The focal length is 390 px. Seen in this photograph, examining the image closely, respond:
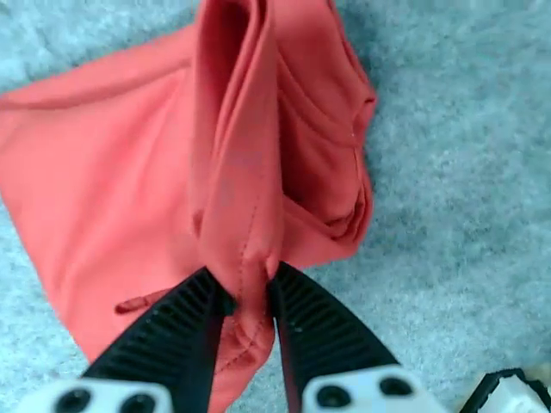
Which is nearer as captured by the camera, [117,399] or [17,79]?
[117,399]

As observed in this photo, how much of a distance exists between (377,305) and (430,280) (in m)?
0.031

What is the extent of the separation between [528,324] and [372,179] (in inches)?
5.41

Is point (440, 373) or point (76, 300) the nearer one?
point (76, 300)

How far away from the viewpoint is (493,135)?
0.576 ft

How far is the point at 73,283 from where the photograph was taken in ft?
0.608

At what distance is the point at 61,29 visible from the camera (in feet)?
0.524

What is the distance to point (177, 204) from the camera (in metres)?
0.167

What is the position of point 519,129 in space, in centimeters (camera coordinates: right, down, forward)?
(11.3, -3.2, 17.4)

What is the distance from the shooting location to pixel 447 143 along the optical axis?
0.177m

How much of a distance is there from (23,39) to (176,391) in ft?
0.516

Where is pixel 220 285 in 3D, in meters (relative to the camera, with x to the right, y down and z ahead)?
(-0.013, 0.025, 0.117)

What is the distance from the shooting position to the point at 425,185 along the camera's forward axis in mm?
187

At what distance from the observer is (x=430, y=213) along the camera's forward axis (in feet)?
0.638

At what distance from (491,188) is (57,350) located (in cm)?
26.2

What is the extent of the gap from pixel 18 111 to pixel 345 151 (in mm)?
139

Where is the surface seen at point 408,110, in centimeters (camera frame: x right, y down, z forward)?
(6.2, -4.0, 17.0)

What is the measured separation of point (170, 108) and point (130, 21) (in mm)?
39

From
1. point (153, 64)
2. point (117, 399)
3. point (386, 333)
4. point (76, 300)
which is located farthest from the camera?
point (386, 333)

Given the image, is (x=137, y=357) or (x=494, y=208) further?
(x=494, y=208)

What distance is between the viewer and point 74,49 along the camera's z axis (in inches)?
6.41

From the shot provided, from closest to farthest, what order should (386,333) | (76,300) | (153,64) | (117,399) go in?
1. (117,399)
2. (153,64)
3. (76,300)
4. (386,333)

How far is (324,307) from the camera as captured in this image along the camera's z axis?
100 millimetres
